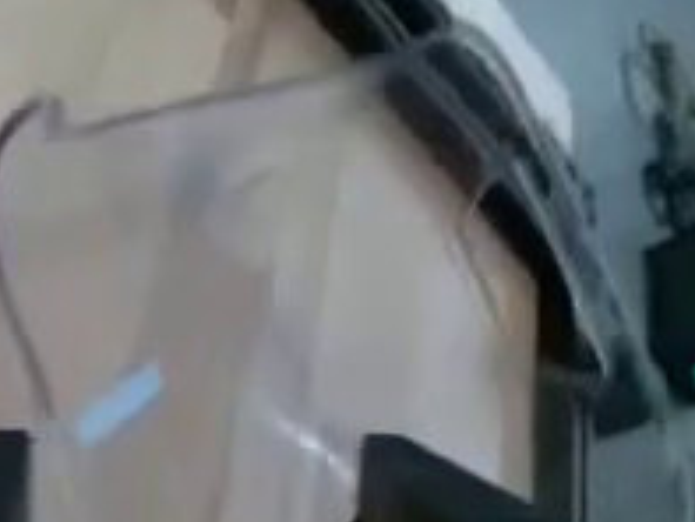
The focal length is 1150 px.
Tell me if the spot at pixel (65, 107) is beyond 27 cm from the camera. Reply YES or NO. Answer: YES
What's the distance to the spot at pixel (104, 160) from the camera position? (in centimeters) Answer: 36.7 cm
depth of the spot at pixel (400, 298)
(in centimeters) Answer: 50.6 cm
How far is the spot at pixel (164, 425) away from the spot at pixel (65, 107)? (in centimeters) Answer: 10.6 cm
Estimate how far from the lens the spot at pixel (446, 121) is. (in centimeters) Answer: 58.1 cm
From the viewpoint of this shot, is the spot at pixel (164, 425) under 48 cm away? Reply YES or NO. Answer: YES
